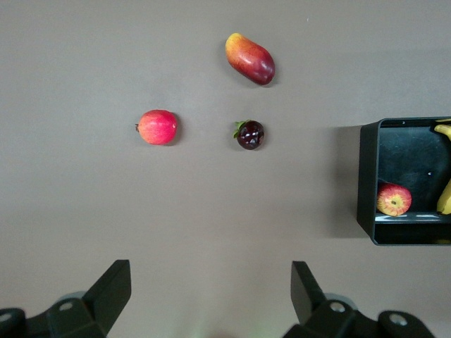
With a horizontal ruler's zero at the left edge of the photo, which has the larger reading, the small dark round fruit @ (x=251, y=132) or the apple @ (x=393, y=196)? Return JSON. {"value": "the apple"}
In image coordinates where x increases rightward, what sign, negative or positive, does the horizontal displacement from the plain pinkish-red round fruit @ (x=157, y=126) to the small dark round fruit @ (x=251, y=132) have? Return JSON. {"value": "positive"}
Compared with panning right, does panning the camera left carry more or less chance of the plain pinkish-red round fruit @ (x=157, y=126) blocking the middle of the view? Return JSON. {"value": "more"}
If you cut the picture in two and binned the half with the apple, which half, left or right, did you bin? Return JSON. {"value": "right"}
